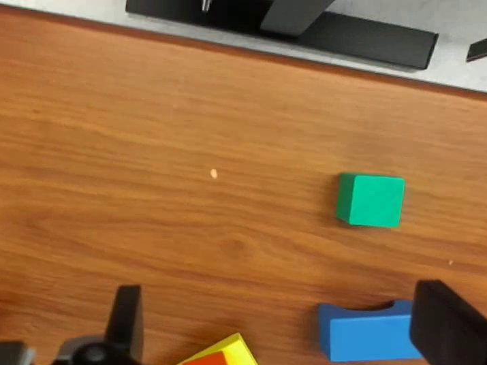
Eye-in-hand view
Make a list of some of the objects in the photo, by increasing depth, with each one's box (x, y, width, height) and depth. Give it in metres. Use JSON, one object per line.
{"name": "green block", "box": [336, 173, 69, 54], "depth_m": 0.307}
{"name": "blue block", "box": [318, 300, 104, 62], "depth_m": 0.331}

